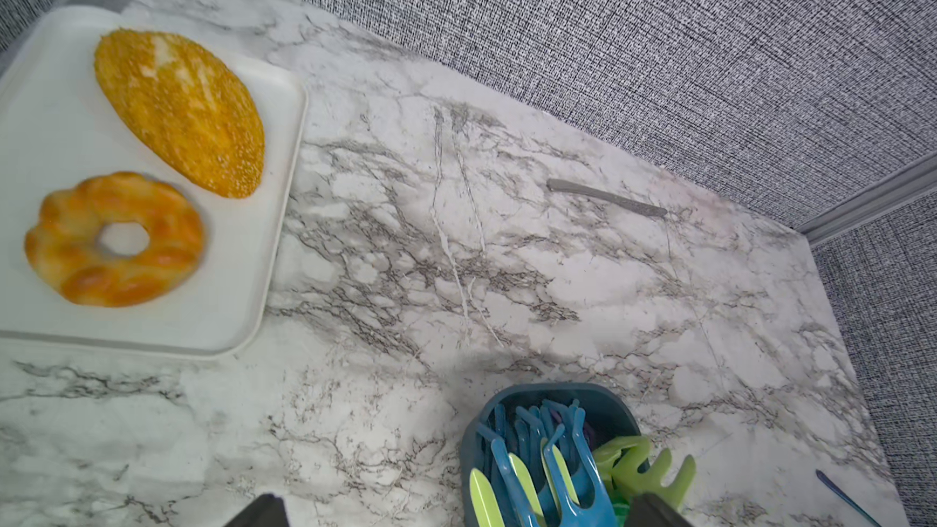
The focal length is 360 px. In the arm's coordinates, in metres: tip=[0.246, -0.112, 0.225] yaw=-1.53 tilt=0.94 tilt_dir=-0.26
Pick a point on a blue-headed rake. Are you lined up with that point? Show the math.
Blue-headed rake: pixel (565, 514)
Going straight down, the gripper lands at: (346, 487)
Error right in the image ≈ 0.122 m
Error up in the image ≈ -0.013 m
Image right, in the arm's axes = (cos(yaw), sin(yaw)) = (cos(-1.53), sin(-1.53)) = (0.041, -0.999)
Image up, in the arm's axes = (-sin(yaw), cos(yaw)) = (0.999, 0.041)
Move = error right · image right + error up · image up = 0.122 · (0.041, -0.999) + (-0.013) · (0.999, 0.041) = (-0.008, -0.122) m
New position = tip + move = (0.246, -0.112) + (-0.008, -0.122) = (0.238, -0.234) m
Distance to move = √((-0.008)² + (-0.122)²) = 0.122 m
Lined up (within 0.02 m)? 0.122 ≥ 0.02, so no
